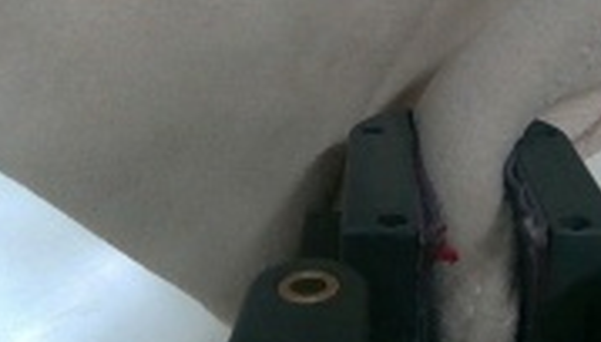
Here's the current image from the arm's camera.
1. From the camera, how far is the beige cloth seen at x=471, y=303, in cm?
about 8.4 centimeters
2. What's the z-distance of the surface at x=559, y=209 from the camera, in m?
about 0.079 meters
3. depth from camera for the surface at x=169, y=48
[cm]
about 11.5 centimeters
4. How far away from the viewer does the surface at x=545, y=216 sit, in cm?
about 7.7 centimeters
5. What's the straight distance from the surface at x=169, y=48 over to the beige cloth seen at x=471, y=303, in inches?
about 2.4 inches
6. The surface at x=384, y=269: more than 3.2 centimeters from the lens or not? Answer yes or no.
yes
